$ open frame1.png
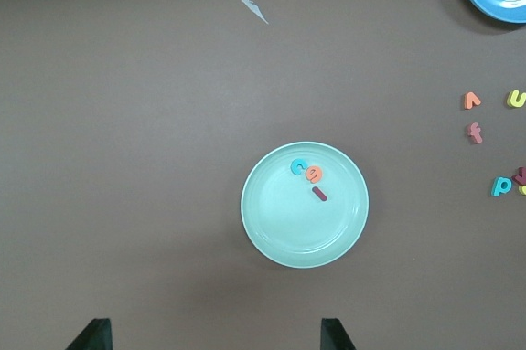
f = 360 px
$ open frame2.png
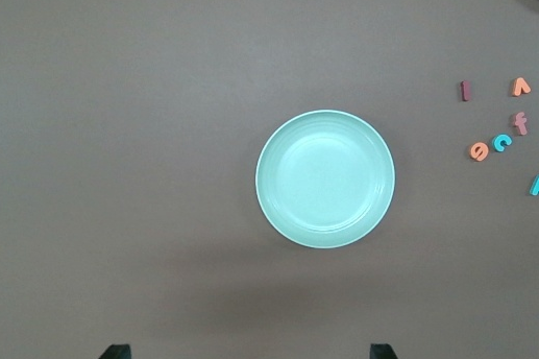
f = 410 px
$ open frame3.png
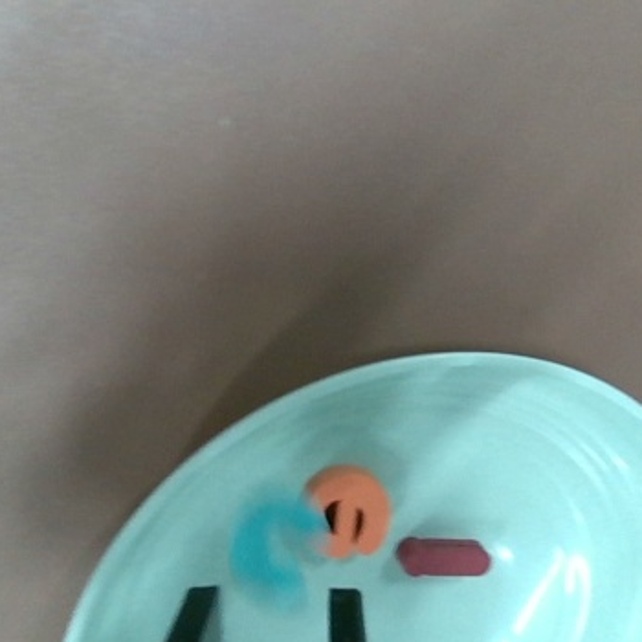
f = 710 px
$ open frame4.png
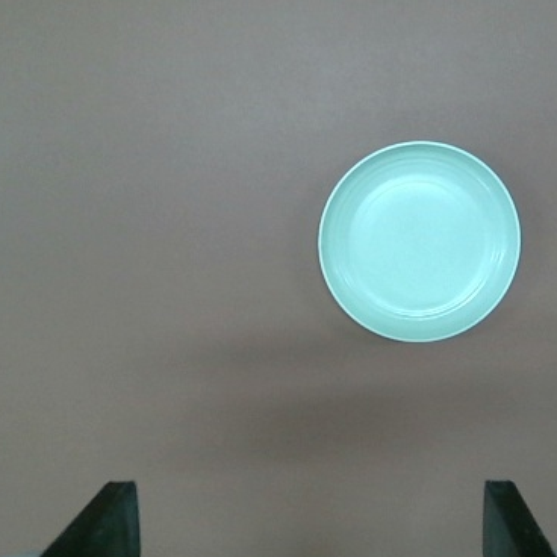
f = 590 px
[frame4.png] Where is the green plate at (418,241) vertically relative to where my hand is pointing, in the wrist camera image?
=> Moving 5.5 centimeters up aligns it.
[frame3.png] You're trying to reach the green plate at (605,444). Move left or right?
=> I'm going with right.
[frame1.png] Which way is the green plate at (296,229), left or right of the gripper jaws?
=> I'm going with right.
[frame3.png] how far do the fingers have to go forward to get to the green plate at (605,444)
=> About 3.8 centimeters.
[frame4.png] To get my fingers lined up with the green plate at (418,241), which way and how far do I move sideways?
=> Maybe 7.8 centimeters to the right.
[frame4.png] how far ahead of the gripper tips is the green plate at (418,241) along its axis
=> That'd be 43.2 centimeters.
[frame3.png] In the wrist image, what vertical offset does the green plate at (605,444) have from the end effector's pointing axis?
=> Just 3.5 centimeters up.
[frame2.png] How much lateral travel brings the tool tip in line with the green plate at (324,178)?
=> About 7.8 centimeters to the right.
